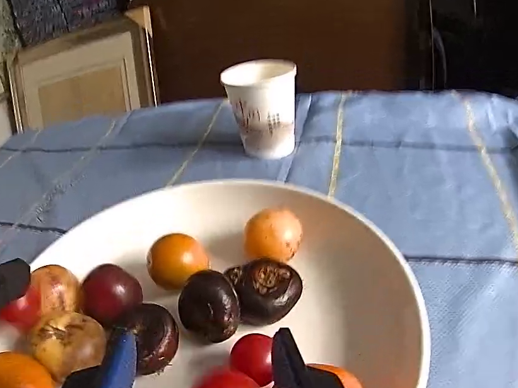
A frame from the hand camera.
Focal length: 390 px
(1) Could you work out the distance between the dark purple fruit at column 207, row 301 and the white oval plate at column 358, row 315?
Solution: ~0.086 m
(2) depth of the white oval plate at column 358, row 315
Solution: ~0.206 m
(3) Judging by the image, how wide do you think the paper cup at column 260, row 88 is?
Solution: ~0.060 m
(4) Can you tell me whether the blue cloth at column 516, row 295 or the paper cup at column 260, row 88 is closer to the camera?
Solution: The blue cloth
